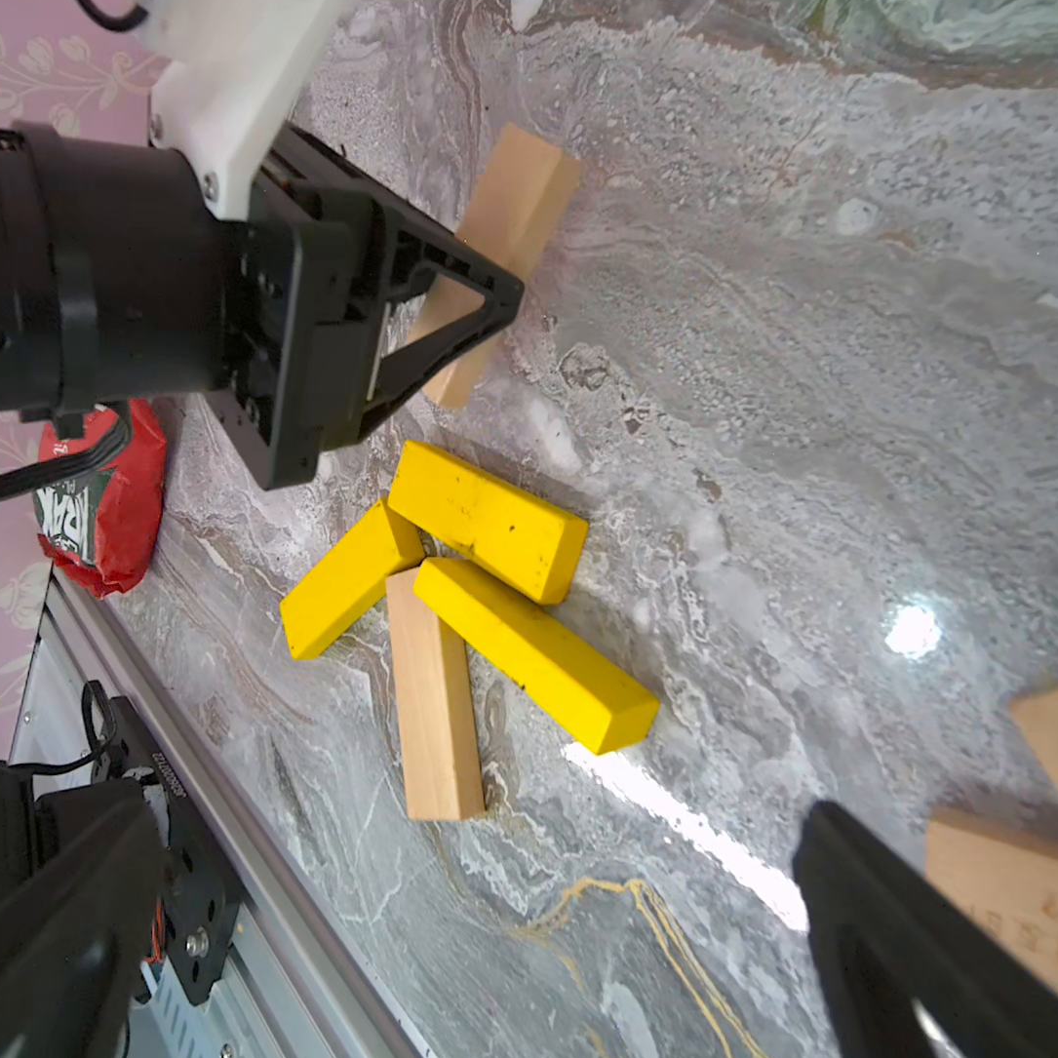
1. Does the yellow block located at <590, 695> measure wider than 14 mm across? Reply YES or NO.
YES
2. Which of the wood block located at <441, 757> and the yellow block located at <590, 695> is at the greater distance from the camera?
I'd go with the wood block.
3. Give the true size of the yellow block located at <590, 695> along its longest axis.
Probably 92 mm.
